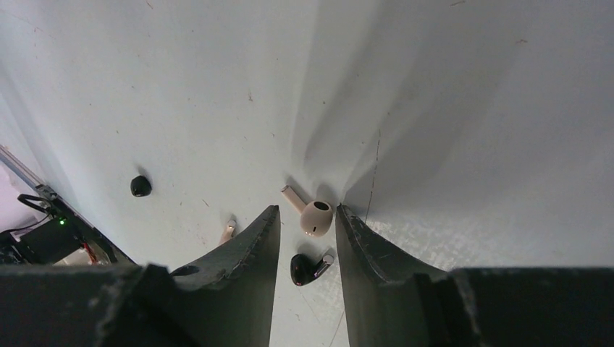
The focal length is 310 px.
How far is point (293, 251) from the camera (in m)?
0.192
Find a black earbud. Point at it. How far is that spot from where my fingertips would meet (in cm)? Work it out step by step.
Where the fingertips would meet: at (308, 210), depth ≈ 14.9 cm
Black earbud: at (305, 271), depth ≈ 18.1 cm
Ahead = object depth − fingertip depth = 18.1 − 14.9 = 3.2 cm
Right of the fingertips ≈ -0.2 cm
Down from the fingertips ≈ 3.9 cm
Distance = √(ahead² + right² + down²) = √(3.2² + (-0.2)² + 3.9²) = 5.0 cm
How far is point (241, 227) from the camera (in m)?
0.214
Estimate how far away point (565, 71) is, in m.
0.079
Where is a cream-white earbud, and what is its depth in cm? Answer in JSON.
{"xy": [316, 211], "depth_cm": 14.8}
